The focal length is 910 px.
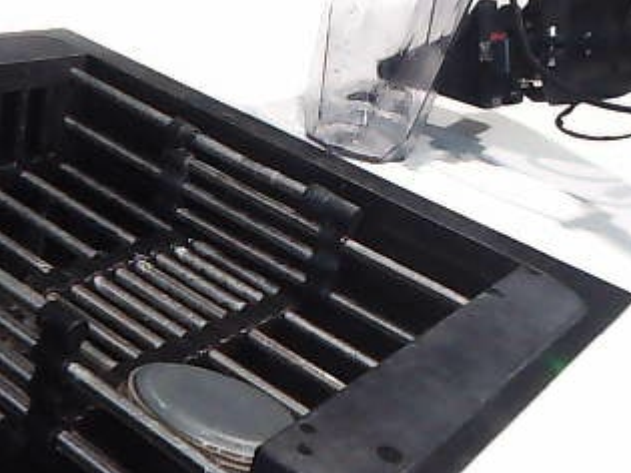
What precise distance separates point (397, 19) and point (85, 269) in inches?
8.50

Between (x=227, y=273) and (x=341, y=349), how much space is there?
0.08 m

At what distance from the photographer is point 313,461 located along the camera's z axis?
0.27 metres

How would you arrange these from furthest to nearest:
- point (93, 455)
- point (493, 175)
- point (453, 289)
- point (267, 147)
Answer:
point (493, 175) → point (267, 147) → point (453, 289) → point (93, 455)

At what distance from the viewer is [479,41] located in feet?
1.80

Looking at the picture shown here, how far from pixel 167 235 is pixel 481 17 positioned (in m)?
0.22

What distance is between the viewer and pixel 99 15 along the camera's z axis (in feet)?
2.20

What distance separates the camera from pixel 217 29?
717 mm

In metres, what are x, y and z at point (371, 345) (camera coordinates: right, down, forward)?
(0.029, 0.056, 0.468)

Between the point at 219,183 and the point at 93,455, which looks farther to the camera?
the point at 219,183

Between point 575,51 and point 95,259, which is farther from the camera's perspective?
point 575,51

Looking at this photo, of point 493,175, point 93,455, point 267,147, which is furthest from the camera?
point 493,175

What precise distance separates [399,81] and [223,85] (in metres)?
0.13

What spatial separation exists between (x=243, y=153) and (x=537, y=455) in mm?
261

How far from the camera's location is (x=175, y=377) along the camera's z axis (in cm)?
37.6

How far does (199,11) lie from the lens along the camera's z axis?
749 millimetres

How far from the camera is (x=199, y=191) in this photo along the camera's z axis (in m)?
0.52

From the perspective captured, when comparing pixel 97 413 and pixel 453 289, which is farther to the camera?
pixel 453 289

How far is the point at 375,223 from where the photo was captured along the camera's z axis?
0.47m

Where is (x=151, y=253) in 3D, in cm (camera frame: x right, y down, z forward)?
(-9.3, 0.9, 50.8)

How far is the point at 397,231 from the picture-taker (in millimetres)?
467

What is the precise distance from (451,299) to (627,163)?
26.0 centimetres

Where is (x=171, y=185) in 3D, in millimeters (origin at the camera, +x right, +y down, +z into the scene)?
(-84, -30, 529)
